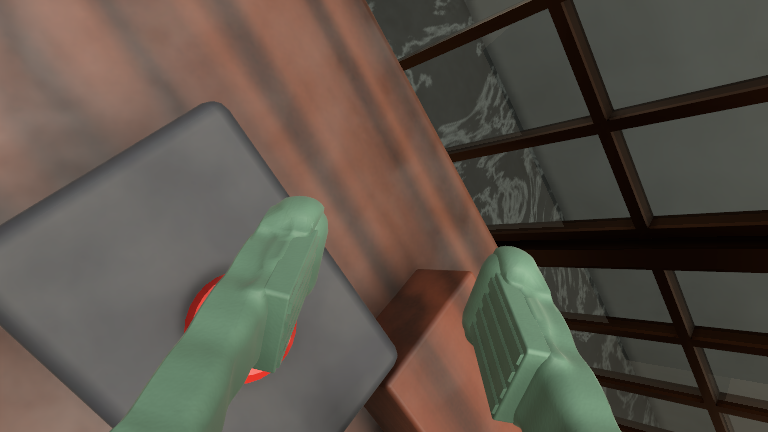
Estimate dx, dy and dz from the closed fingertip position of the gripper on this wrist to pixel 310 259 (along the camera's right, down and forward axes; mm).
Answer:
(-21, -5, -23)

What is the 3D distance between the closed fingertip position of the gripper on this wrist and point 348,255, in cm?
16.1

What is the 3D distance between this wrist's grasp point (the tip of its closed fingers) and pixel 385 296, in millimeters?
179

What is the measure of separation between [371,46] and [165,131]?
6.70 inches

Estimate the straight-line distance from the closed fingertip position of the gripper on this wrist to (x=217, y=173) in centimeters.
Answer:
9.8

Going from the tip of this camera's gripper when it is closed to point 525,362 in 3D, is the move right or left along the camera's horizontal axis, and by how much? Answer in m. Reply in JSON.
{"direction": "right", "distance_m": 0.026}

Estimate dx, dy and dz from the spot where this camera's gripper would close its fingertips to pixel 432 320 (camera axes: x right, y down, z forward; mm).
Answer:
(23, 44, 134)

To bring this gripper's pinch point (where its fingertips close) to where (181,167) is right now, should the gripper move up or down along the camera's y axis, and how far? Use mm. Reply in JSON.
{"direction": "up", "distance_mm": 34}

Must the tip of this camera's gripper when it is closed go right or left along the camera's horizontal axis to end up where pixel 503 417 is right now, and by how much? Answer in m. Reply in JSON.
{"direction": "right", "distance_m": 0.023}

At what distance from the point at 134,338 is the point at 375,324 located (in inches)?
4.38

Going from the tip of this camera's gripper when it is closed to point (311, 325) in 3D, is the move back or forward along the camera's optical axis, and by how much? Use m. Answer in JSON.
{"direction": "forward", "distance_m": 0.082}

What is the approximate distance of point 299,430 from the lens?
8.28 inches

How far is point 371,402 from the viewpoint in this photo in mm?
276

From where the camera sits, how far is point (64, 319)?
15.8 cm

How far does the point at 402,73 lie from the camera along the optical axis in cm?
33.2

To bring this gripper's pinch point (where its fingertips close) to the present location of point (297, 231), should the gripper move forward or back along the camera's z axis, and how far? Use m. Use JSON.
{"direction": "back", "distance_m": 0.019}

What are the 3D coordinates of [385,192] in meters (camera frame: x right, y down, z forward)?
(0.001, -0.016, 0.315)

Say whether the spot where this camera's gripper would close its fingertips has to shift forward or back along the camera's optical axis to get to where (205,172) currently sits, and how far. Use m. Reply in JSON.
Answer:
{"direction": "forward", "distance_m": 0.056}

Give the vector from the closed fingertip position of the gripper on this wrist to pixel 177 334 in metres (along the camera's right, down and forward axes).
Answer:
(-0.082, 0.030, 0.045)

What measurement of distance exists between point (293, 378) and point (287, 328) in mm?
123
